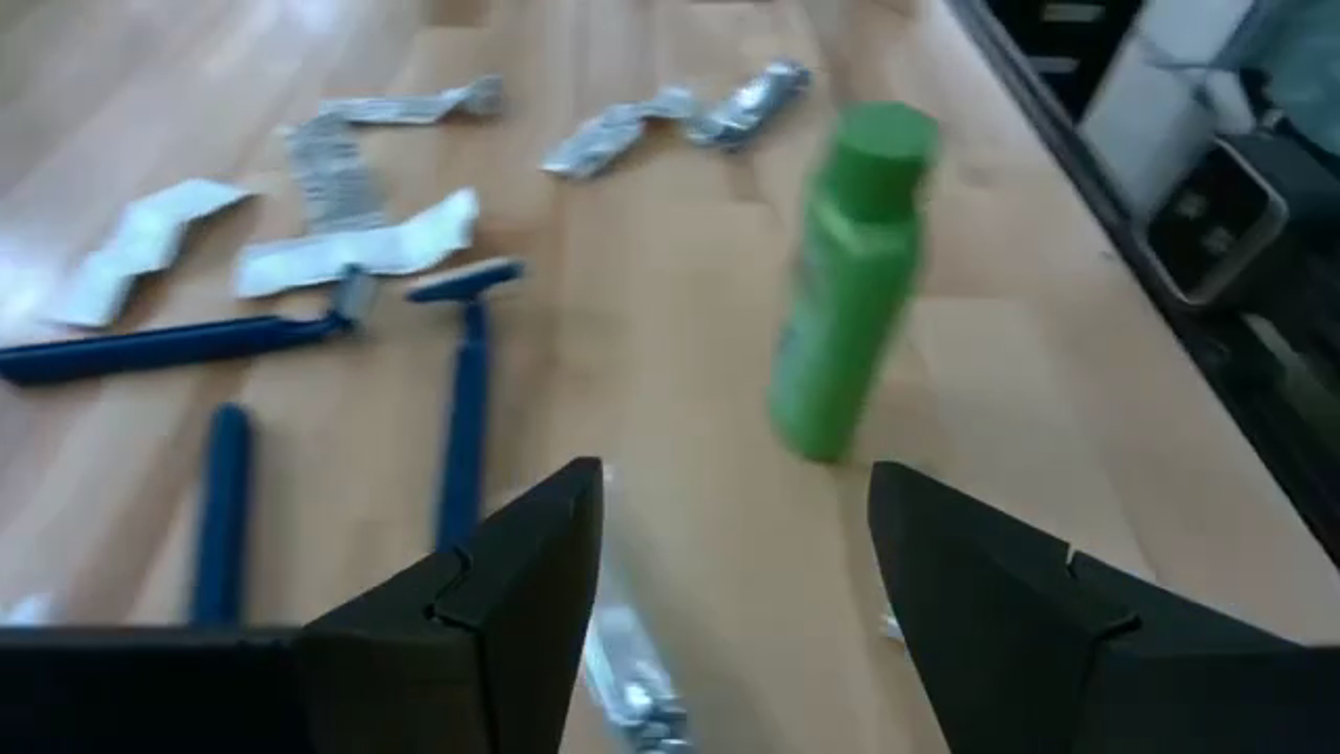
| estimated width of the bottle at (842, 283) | 1.1 inches. |
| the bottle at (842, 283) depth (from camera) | 6.1 inches. |
